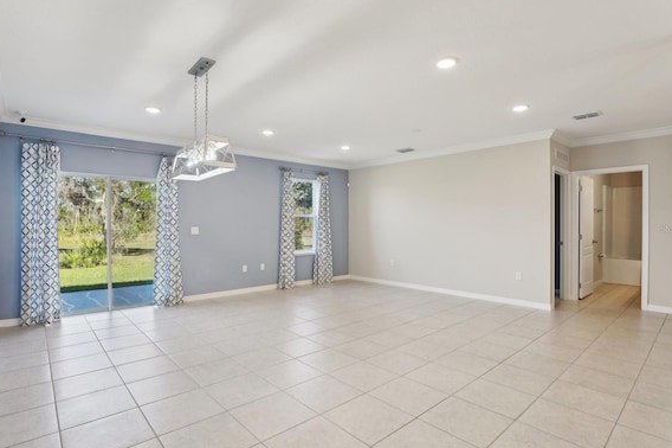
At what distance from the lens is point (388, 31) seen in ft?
8.46

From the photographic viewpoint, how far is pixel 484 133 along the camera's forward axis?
5.53 metres

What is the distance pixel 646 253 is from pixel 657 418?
3.84m

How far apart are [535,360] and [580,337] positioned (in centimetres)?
114

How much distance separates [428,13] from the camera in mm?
2378

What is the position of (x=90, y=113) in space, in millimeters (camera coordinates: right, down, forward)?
(-3025, -1359, 4379)

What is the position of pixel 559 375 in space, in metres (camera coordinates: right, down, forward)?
(1.92, 1.31, 3.18)

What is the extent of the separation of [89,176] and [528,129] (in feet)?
20.9

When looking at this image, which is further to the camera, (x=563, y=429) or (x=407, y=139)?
(x=407, y=139)

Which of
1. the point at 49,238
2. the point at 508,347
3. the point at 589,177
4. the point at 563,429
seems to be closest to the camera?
the point at 563,429

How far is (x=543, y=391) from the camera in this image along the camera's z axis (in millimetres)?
2881

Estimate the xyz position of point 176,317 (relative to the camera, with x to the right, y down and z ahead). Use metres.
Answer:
(-2.23, 1.30, 4.98)

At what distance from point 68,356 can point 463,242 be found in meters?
5.78

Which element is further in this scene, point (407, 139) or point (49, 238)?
point (407, 139)

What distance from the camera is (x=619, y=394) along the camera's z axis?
286 centimetres

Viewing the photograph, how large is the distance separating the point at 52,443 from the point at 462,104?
4.61 m

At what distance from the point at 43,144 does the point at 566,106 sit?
6.48 metres

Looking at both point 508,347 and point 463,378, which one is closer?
point 463,378

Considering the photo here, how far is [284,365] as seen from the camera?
335cm

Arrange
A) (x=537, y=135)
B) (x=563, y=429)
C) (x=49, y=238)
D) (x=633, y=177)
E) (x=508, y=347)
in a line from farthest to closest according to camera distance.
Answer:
1. (x=633, y=177)
2. (x=537, y=135)
3. (x=49, y=238)
4. (x=508, y=347)
5. (x=563, y=429)

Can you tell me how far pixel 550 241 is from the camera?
544 centimetres

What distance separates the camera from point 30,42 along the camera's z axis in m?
2.67

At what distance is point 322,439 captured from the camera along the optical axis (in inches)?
87.3
